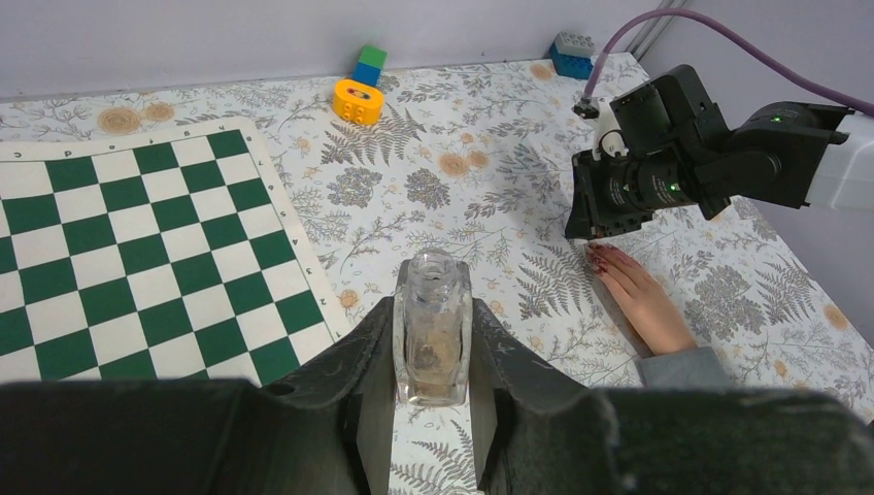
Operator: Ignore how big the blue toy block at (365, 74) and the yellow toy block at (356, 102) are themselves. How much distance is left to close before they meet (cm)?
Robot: Approx. 1.8 centimetres.
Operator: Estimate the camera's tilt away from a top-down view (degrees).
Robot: Approx. 34 degrees.
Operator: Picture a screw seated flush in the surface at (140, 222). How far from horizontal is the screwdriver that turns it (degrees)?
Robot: Approx. 90 degrees.
